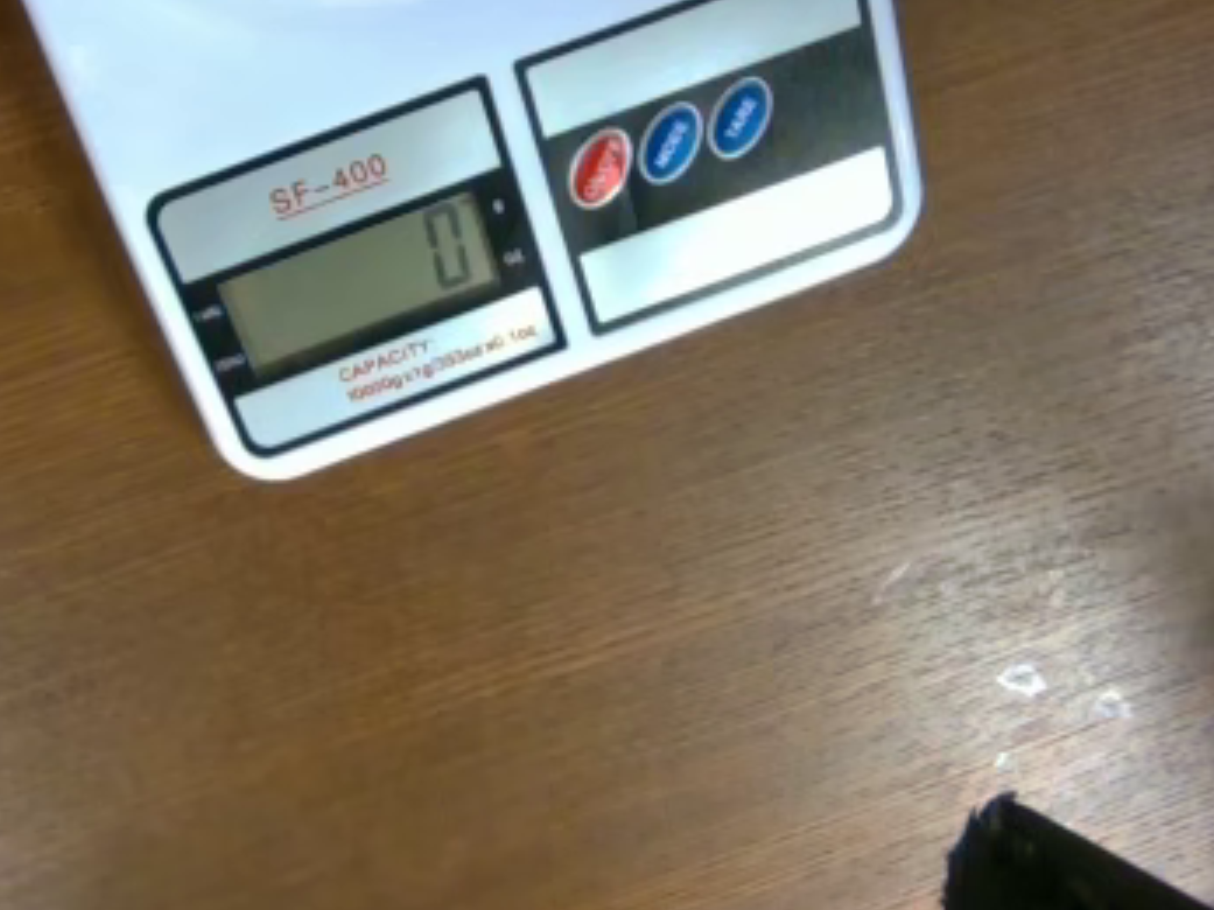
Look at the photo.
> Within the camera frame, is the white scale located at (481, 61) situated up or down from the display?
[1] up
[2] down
[1]
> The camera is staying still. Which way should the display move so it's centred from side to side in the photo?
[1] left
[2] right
[2]
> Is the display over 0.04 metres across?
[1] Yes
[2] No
[2]
